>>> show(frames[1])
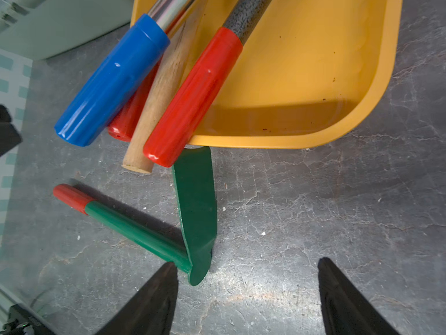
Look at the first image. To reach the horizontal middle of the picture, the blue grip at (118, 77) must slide right.
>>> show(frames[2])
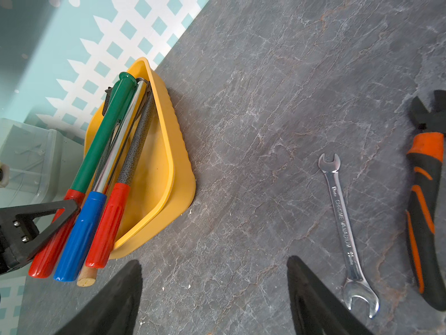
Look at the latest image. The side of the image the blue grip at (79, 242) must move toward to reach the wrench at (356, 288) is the right.
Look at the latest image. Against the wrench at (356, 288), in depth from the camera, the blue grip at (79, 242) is farther.
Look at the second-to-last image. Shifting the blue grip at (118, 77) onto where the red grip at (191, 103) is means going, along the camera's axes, 5.8 centimeters right, 1.9 centimeters down and 0.3 centimeters back.
